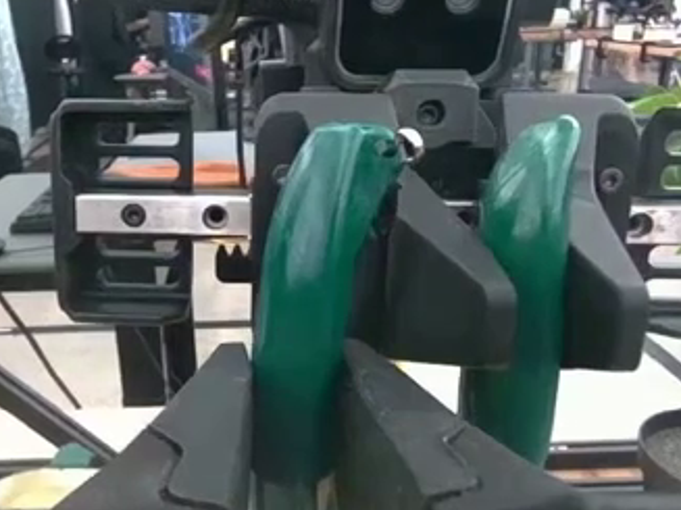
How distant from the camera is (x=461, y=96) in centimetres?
17.5

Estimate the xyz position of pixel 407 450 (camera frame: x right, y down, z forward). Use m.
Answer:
(0.007, 0.020, 0.072)

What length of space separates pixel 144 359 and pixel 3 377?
1.695 ft

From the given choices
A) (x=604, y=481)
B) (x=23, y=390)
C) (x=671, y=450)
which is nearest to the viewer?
(x=23, y=390)

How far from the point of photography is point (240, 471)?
71 millimetres

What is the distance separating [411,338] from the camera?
113mm

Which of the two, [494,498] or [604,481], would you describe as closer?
[494,498]

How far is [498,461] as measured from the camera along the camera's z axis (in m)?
0.071

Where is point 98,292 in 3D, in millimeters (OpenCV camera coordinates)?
(-64, 10, 170)

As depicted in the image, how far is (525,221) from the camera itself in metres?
0.100

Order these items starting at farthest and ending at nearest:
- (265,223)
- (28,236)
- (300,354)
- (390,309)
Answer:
(28,236) > (265,223) > (390,309) > (300,354)

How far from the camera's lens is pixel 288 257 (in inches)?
3.56

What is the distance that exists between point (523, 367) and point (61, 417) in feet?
1.701

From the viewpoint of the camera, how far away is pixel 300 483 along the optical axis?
0.094m

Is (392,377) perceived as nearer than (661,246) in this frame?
Yes

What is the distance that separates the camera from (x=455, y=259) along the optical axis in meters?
0.103

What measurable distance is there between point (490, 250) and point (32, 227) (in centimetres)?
113.7

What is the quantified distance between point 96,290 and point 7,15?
523.8cm

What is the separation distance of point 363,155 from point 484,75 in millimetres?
104

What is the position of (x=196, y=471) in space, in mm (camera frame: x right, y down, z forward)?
(-14, 21, 63)

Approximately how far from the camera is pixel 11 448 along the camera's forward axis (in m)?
0.627
